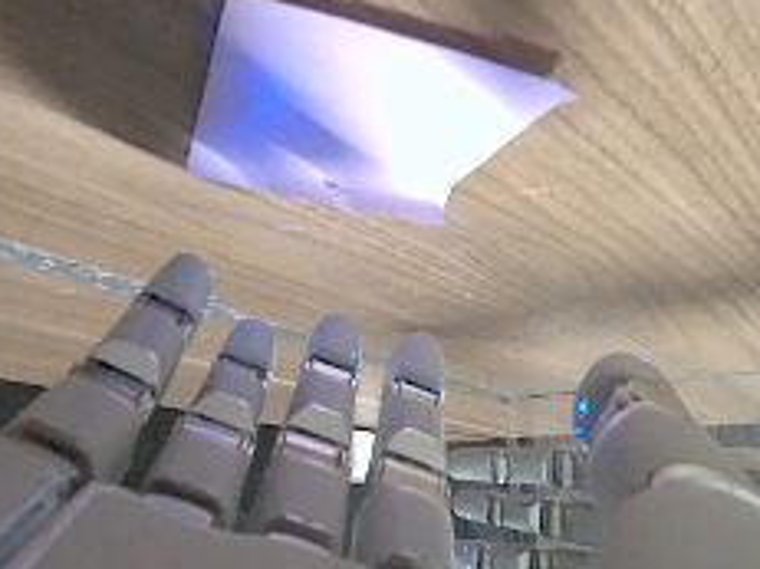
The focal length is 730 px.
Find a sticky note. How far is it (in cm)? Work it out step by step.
Position in the image: (356, 100)
Edges: (206, 69), (499, 147)
Apparent size = √((499 - 206)² + (147 - 69)²) = 303 px
Physical size ≈ 7.5 cm
Depth = focal length × physical size / apparent size = 730 × 7.5 / 303 = 18.1 cm
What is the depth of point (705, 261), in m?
0.258
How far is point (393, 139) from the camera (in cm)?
18.8
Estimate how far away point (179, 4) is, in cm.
14.5
